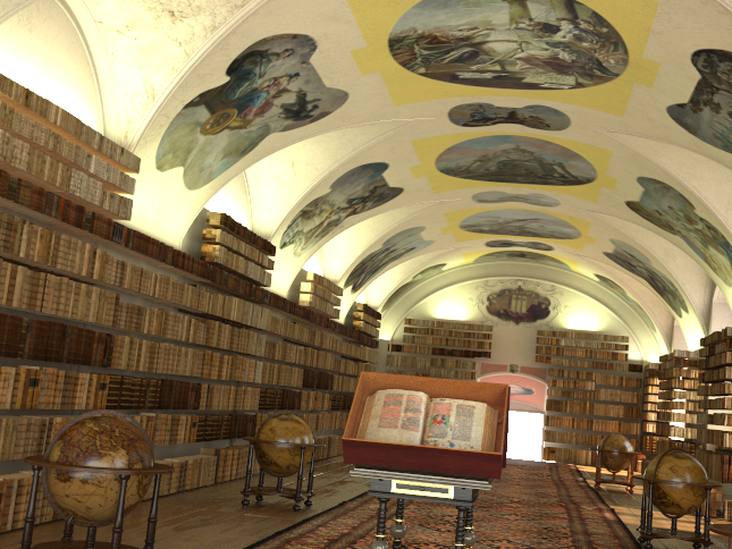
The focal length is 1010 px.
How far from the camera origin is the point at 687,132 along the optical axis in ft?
56.6

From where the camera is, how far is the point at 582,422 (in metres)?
37.1

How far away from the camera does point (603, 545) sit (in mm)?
14073

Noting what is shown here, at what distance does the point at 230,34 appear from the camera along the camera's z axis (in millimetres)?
13853

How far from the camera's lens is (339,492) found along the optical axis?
18388 mm

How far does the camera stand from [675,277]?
92.2ft

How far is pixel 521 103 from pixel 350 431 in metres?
12.2

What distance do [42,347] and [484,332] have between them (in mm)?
28077

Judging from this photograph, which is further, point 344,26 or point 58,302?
point 344,26

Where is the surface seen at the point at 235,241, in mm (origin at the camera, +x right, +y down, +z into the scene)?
(-2481, -642, 19236)

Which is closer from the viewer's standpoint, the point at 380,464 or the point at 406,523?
the point at 380,464

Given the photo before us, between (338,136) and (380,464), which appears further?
(338,136)

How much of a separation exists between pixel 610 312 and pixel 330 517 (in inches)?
1015

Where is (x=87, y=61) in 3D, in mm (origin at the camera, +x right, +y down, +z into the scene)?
(-3873, -2968, 14043)

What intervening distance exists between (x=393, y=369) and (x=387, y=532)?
25880mm

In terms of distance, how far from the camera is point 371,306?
124 ft

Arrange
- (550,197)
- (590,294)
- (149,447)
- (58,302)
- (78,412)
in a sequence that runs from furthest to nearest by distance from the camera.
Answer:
(590,294), (550,197), (78,412), (58,302), (149,447)

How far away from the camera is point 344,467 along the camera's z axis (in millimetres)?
24647

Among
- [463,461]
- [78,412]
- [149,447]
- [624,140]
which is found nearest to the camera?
[463,461]

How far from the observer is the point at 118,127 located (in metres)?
14.7

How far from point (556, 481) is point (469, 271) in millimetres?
14220

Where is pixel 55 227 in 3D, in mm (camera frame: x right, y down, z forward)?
(-4138, -632, 13523)

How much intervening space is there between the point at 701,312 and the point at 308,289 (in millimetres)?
11266
